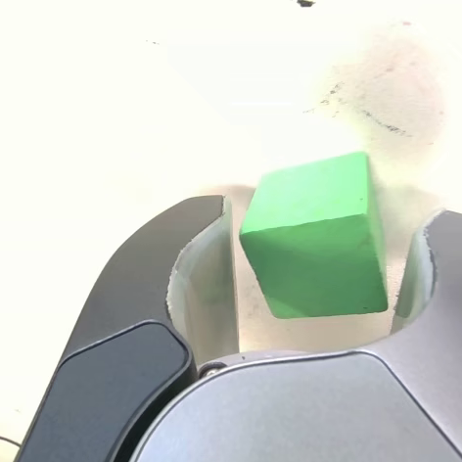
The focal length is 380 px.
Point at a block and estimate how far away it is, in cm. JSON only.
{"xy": [311, 229], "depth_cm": 11.0}
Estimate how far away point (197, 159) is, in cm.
15.5
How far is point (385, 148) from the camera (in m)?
0.133
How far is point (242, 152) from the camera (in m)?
0.148
